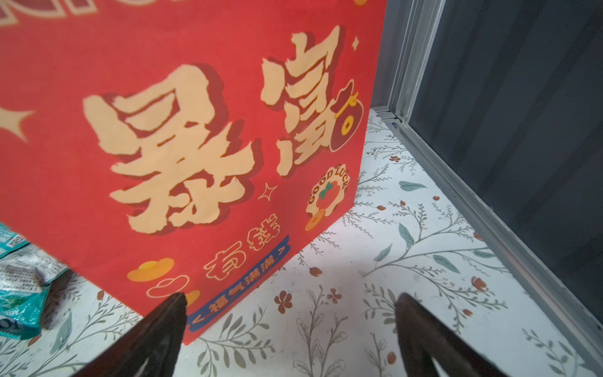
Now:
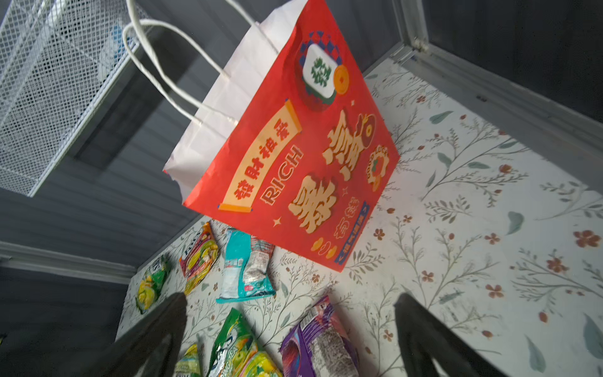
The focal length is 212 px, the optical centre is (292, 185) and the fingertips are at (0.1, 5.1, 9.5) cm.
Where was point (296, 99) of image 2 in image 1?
out of view
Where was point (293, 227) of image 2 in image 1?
[89, 184]
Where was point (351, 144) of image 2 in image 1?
[318, 115]
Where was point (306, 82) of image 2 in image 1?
out of view
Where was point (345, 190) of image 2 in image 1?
[269, 192]
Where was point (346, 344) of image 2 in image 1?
out of view
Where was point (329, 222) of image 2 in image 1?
[205, 234]
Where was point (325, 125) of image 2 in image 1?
[300, 10]
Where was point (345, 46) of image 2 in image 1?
out of view
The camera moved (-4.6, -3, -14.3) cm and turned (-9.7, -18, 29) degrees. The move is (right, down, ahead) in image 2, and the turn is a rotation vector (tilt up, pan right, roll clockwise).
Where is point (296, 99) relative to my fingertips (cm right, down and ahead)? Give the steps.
Same point in image 1: out of view, so can't triangulate
Estimated depth ≈ 19.2 cm
Right of the camera ≈ 0.4 cm
Down from the camera ≈ -7.2 cm
From the fingertips = (right, down, depth) − fingertips = (0.4, -7.2, 19.2) − (0.1, 5.1, 9.5) = (0.3, -12.3, 9.7) cm
Would the fingertips close on that exact spot? no
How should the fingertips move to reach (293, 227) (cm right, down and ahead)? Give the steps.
Same point in image 1: (89, 184)
Lens distortion: small
Without the rotation = (89, 184) rotated by (9.7, 18, -29) degrees = (201, 217)
Disparity in x = 201 − 293 = -92 px
Pixels from centre = 201 − 292 = -91 px
Depth = (focal length × move right − pixels from centre × move ahead) ÷ disparity = (212 × (-4.6) − (-91) × (-14.3)) ÷ (-92) = (-975.2 − 1301.3) ÷ (-92) = -2276.5 ÷ (-92) = 24.7 cm
Right of the camera ≈ 0.2 cm
Down from the camera ≈ 4.6 cm
From the fingertips = (right, down, depth) − fingertips = (0.2, 4.6, 24.7) − (0.1, 5.1, 9.5) = (0.1, -0.5, 15.2) cm
Would the fingertips close on that exact spot? no
